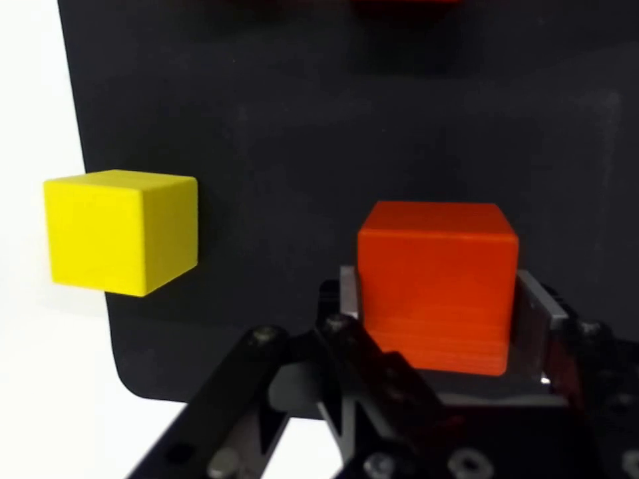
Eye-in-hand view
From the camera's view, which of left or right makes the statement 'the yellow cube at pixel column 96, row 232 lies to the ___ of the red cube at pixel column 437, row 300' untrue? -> Right
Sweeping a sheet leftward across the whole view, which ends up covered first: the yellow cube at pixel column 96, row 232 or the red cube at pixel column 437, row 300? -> The red cube
